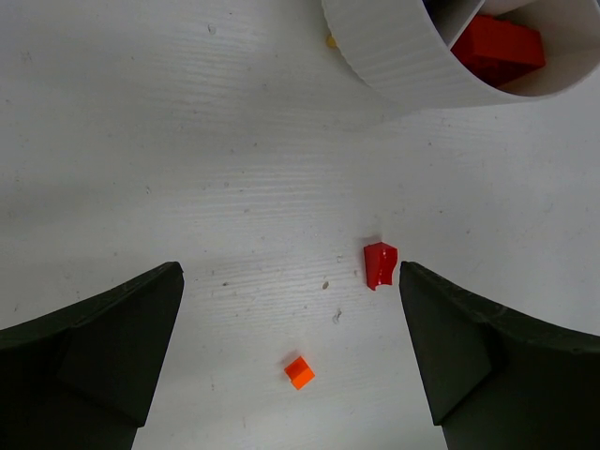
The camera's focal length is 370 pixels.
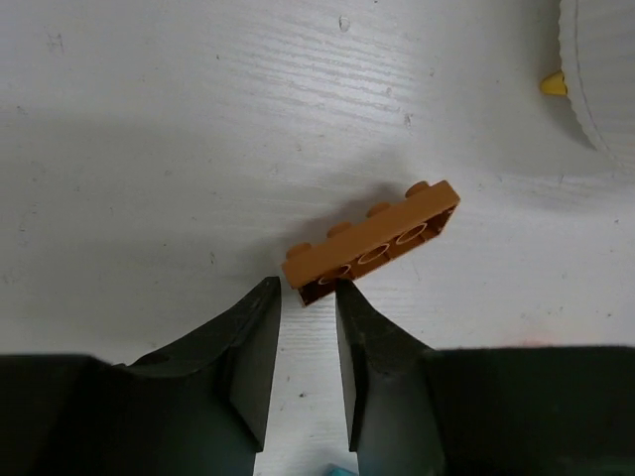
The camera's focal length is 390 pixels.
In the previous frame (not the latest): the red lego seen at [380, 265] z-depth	10.1 in
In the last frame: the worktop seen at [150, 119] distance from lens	4.9 in
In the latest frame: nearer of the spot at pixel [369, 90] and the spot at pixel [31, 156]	the spot at pixel [31, 156]
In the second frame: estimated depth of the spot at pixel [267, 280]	5.6 in
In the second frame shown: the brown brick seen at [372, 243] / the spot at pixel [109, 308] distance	3.8 in
